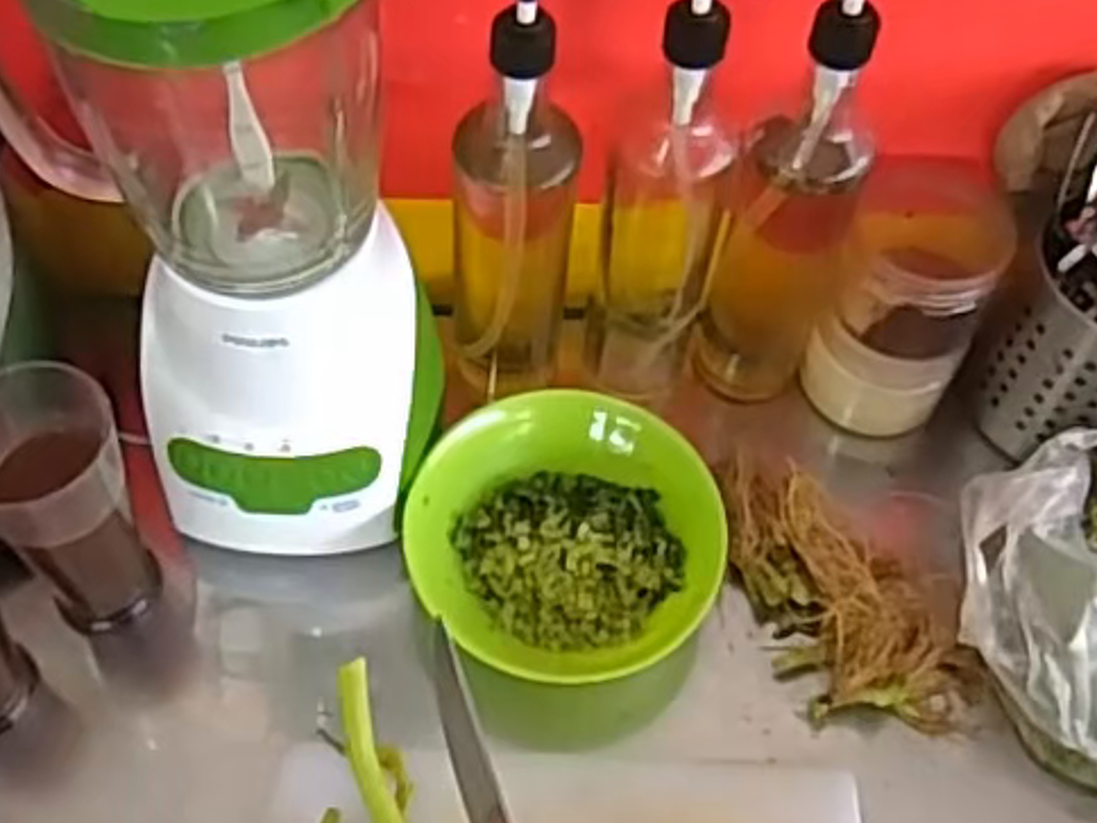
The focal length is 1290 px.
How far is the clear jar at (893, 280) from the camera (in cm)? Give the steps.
Opposite edges: (956, 160), (856, 437)
True size ~ 17.6 cm
Size in the image = sqrt((956 - 856)**2 + (437 - 160)**2) = 294 px
Depth = focal length * true size / size in the image = 1290 * 17.6 / 294 = 77.2 cm
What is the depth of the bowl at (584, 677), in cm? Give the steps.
Opposite edges: (563, 389), (563, 748)
True size ~ 19.4 cm
Size in the image = 748 - 389 = 359 px
Depth = focal length * true size / size in the image = 1290 * 19.4 / 359 = 69.7 cm
